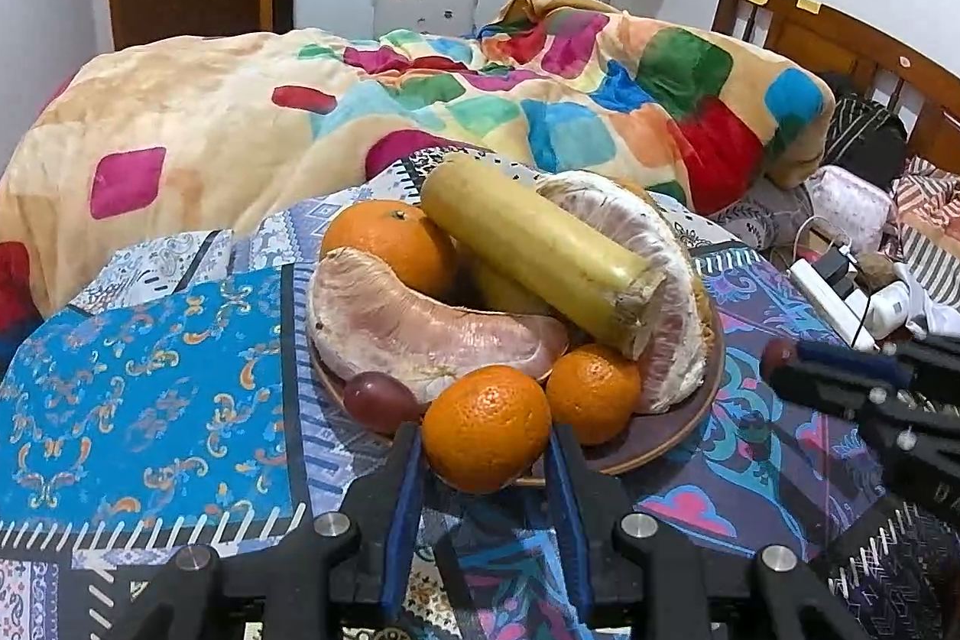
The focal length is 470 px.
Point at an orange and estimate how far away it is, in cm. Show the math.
Location: (488, 426)
Edges: (456, 381), (518, 475)
Apparent size = √((518 - 456)² + (475 - 381)²) = 113 px
Real size ≈ 2.7 cm
Depth = focal length · real size / apparent size = 470 · 2.7 / 113 = 11.2 cm
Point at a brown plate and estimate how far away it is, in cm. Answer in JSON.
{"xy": [650, 436], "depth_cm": 16.6}
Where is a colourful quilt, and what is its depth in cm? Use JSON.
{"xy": [170, 136], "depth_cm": 40.0}
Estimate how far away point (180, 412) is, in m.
0.171
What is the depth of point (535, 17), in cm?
91.2
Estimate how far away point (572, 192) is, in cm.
19.4
